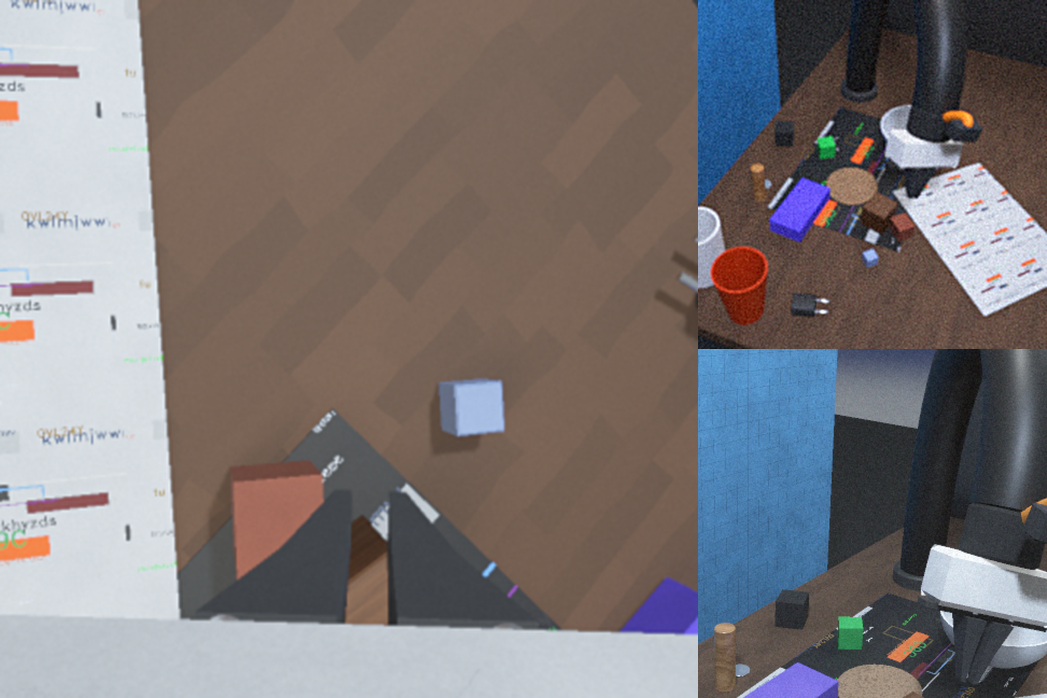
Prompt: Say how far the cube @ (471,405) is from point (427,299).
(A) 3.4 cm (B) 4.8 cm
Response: B

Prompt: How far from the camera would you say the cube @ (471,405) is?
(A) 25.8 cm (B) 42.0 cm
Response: A

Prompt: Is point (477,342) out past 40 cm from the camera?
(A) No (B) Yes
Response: A

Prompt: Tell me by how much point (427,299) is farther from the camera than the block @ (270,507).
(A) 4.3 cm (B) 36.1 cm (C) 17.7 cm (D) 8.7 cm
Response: A

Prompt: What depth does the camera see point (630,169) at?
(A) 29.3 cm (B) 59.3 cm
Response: A

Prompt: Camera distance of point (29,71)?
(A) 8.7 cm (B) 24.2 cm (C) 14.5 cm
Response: B

